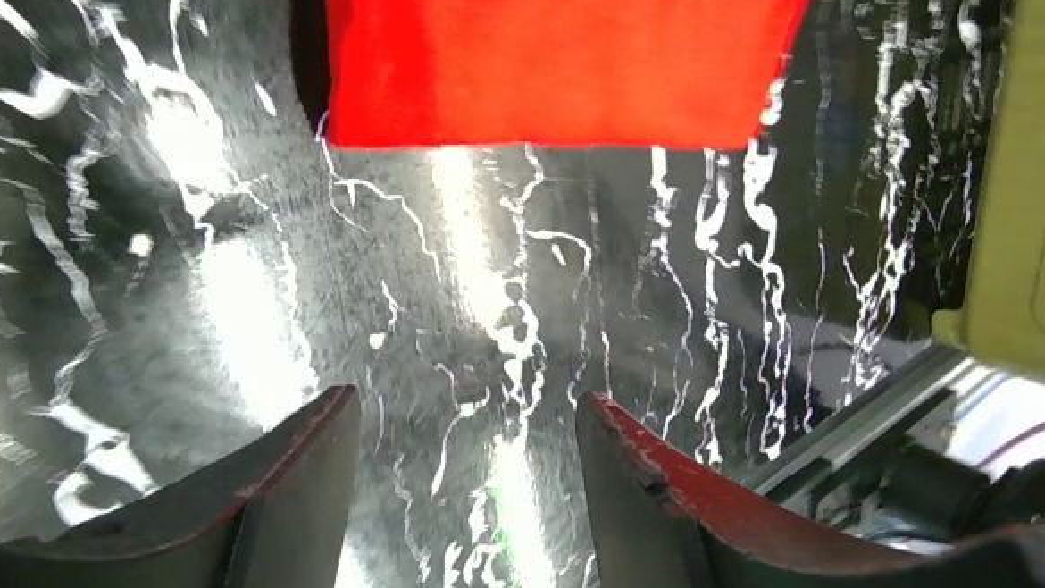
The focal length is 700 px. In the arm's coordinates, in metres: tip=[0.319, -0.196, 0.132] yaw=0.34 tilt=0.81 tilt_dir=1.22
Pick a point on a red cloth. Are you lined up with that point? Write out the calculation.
Red cloth: at (506, 9)
Spot straight below the gripper: (286, 291)
Offset right in the image ~ 0.061 m
Offset up in the image ~ 0.091 m
Image right, in the arm's axes = (cos(yaw), sin(yaw)) = (cos(0.34), sin(0.34)) = (0.943, 0.333)
Image up, in the arm's axes = (-sin(yaw), cos(yaw)) = (-0.333, 0.943)
Move = offset right * image right + offset up * image up = 0.061 * (0.943, 0.333) + 0.091 * (-0.333, 0.943) = (0.027, 0.106) m
Goal = tip + move = (0.319, -0.196) + (0.027, 0.106) = (0.346, -0.090) m
Length of the move = sqrt(0.027**2 + 0.106**2) = 0.109 m
Lined up (within 0.02 m)? 0.109 >= 0.02, so no
